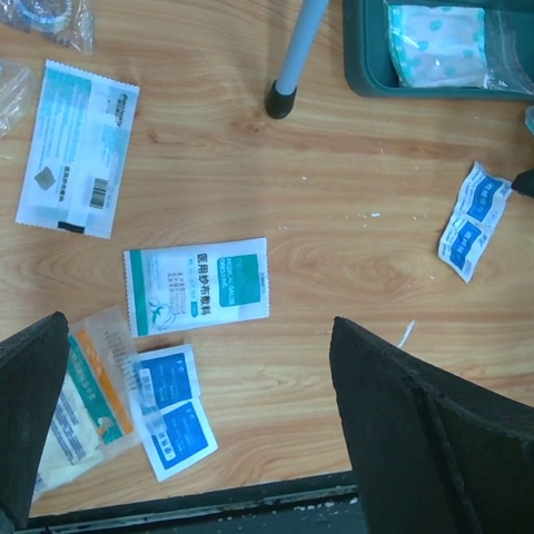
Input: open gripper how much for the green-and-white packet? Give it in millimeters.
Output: 58 millimeters
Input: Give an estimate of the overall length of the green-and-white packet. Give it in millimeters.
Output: 103 millimeters end to end.
